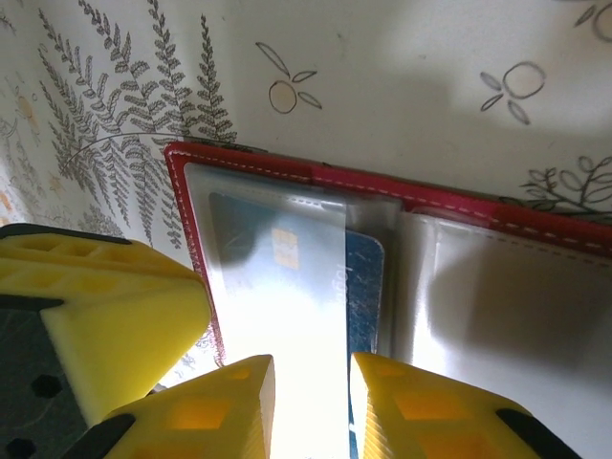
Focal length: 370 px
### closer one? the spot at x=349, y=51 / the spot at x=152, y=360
The spot at x=349, y=51

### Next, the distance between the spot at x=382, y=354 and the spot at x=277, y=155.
Approx. 5.9 centimeters

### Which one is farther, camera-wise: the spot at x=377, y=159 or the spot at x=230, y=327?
The spot at x=230, y=327

